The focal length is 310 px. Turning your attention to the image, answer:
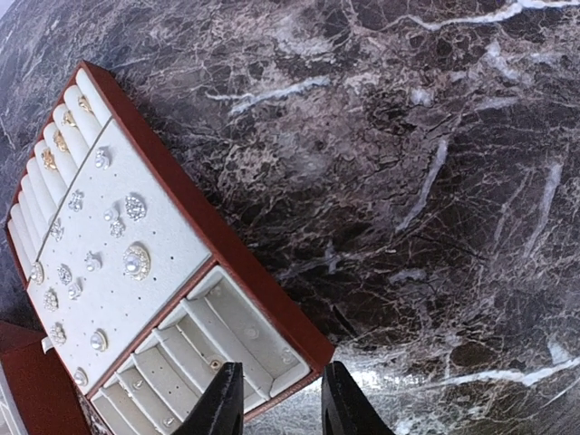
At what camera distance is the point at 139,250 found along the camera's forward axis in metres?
0.126

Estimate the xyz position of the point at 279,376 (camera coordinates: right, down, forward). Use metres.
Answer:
(-0.001, 0.071, 0.128)

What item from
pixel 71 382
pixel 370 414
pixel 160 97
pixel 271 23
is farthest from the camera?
pixel 71 382

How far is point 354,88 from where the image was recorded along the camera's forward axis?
0.393ft

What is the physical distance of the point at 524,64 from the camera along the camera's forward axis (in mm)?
94

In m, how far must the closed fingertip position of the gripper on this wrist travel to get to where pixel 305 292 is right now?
0.042

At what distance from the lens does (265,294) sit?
11.7 centimetres

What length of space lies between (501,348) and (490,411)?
0.033m

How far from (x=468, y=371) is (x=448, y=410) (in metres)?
0.022

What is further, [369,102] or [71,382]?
[71,382]

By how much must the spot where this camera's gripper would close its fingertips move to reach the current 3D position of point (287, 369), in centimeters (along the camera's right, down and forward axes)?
(0.2, 1.5, 3.3)

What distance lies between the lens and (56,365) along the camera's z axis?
0.185 metres

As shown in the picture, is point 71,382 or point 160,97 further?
point 71,382

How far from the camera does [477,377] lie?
4.07 inches

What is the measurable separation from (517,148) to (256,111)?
0.376ft

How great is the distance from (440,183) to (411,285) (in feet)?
0.136

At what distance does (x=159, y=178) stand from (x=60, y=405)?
217 mm

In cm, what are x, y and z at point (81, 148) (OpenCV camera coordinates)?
(-11.1, -3.9, 14.5)

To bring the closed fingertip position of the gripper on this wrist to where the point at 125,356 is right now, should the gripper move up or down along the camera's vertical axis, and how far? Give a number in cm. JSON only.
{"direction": "down", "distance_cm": 1.9}

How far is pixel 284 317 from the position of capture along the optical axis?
113 millimetres

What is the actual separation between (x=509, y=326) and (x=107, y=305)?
0.613 ft

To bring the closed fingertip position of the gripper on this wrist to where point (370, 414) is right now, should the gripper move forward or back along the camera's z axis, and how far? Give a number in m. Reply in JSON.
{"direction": "back", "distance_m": 0.031}

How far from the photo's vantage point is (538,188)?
9.5 centimetres

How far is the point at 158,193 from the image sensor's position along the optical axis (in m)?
0.125

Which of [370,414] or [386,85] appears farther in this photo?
[386,85]

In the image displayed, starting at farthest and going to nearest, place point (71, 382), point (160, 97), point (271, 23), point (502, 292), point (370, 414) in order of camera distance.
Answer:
1. point (71, 382)
2. point (160, 97)
3. point (271, 23)
4. point (502, 292)
5. point (370, 414)

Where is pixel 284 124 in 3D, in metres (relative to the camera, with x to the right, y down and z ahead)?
(0.001, -0.040, 0.130)
